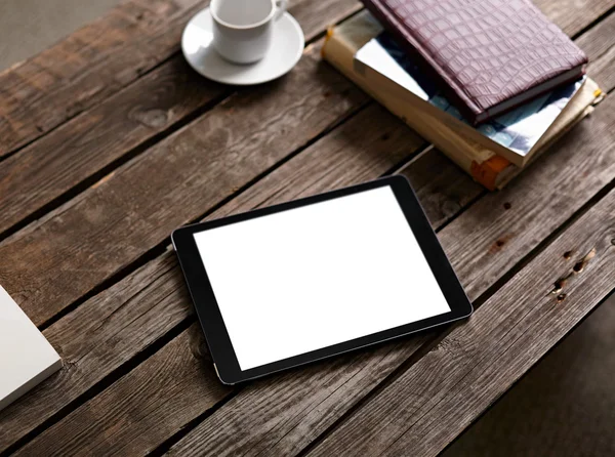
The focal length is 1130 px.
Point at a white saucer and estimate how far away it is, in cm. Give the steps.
Position in the image: (237, 72)
Edge pixels: (181, 49), (301, 53)
Size in the image = √((301 − 181)² + (53 − 49)²) = 120 px
Real size ≈ 12.9 cm
Distance from the camera = focal length × real size / size in the image = 1130 × 12.9 / 120 = 121.5 cm
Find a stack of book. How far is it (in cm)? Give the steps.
Position in the image: (461, 121)
Edge pixels: (322, 51), (560, 135)
Size in the image = √((560 − 322)² + (135 − 51)²) = 252 px
Real size ≈ 26.1 cm
Distance from the camera = focal length × real size / size in the image = 1130 × 26.1 / 252 = 117.0 cm
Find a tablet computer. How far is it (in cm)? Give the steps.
Position in the image: (316, 277)
Edge pixels: (193, 299), (445, 256)
Size in the image = √((445 − 193)² + (299 − 256)²) = 256 px
Real size ≈ 24.4 cm
Distance from the camera = focal length × real size / size in the image = 1130 × 24.4 / 256 = 107.7 cm
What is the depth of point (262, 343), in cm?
103.5
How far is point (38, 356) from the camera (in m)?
1.002
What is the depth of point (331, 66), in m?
1.238
